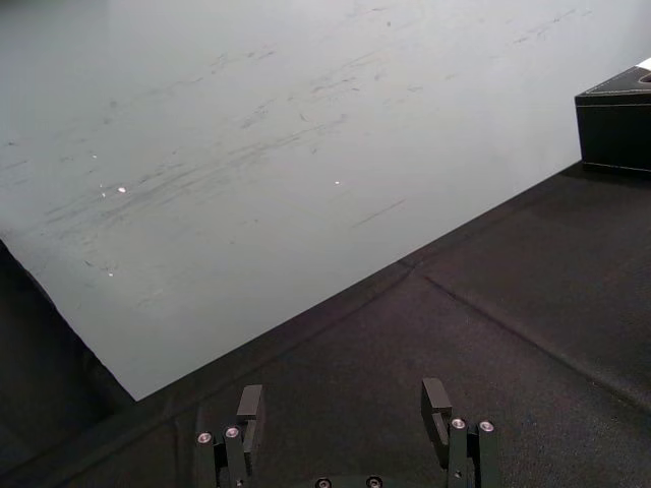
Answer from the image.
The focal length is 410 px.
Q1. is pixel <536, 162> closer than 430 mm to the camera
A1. No

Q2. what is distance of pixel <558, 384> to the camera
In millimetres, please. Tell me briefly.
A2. 299 mm.

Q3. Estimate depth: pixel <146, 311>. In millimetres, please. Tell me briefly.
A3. It's 693 mm away.

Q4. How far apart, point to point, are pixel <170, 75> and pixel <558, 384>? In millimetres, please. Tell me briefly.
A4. Best guess: 618 mm.

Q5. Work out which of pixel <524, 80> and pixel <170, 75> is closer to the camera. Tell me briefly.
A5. Pixel <170, 75>, it seems.

